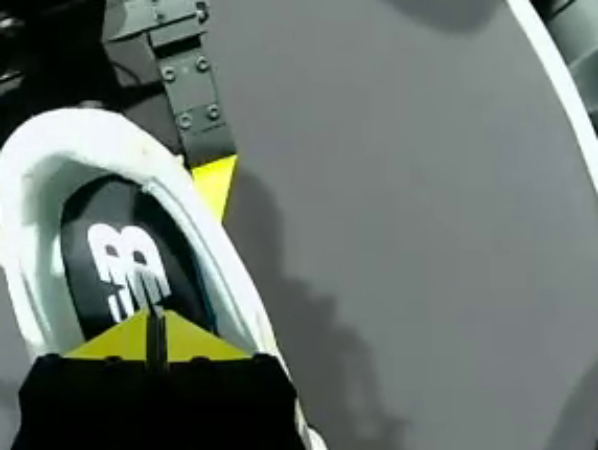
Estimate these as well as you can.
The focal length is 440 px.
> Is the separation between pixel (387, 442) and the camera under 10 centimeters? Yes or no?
no
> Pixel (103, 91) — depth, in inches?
about 8.6 inches
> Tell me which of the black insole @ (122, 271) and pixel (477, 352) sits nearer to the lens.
the black insole @ (122, 271)
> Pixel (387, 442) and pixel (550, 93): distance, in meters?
about 0.287 meters
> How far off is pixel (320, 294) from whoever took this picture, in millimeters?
about 244 millimeters
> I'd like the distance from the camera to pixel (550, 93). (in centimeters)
about 31.9 centimeters
